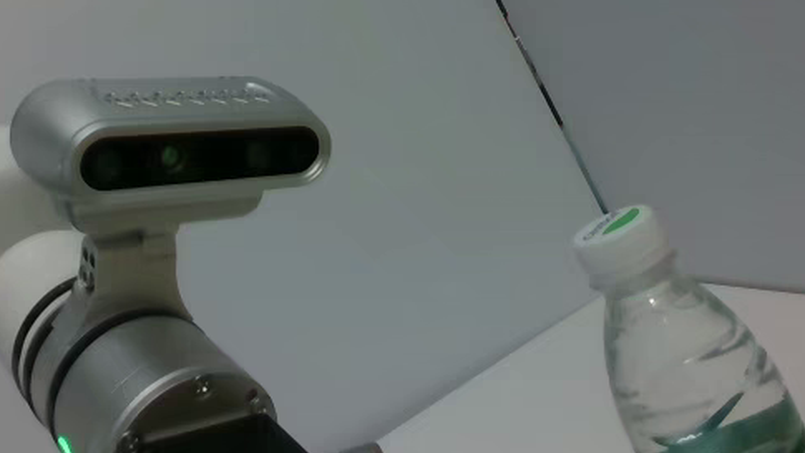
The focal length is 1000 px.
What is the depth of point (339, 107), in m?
0.805
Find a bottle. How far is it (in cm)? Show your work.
Location: (709, 418)
Opposite edges: (624, 428), (769, 358)
Size in pixels = sqrt((769 - 624)**2 + (428 - 358)**2) = 161 px
Real size ~ 5.8 cm
Distance from the camera = focal length * real size / size in pixels = 1000 * 5.8 / 161 = 36.0 cm
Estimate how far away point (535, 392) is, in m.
0.740
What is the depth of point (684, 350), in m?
0.362
